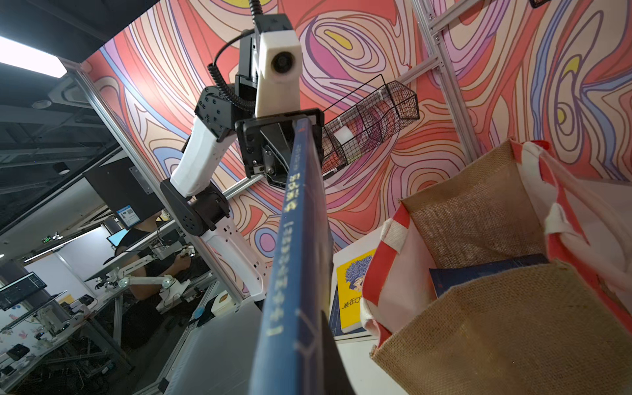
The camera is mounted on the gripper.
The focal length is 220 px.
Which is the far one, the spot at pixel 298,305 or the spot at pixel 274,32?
spot at pixel 274,32
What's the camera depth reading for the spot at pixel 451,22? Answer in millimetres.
656
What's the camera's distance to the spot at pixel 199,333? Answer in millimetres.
847
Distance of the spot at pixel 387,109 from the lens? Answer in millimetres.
748
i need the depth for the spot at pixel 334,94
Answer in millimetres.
751
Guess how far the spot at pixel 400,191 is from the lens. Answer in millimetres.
844
